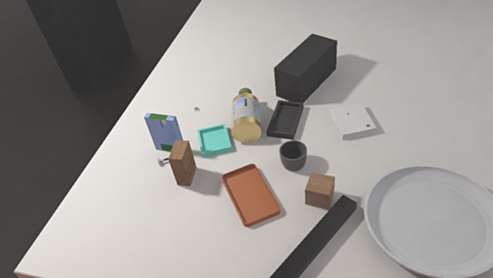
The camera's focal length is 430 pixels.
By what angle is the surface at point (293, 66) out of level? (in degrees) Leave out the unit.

0

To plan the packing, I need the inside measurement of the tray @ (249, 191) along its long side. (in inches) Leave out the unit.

4.8

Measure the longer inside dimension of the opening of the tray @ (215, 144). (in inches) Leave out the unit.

2.5

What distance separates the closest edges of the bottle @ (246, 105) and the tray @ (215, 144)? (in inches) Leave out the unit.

0.4

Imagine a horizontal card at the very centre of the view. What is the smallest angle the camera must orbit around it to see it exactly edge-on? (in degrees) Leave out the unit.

44

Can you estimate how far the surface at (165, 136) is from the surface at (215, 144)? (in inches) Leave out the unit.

4.1

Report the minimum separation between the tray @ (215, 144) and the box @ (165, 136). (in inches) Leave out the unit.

1.2

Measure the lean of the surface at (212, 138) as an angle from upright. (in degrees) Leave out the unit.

90

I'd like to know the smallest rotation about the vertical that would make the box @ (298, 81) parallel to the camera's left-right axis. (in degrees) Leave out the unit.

52

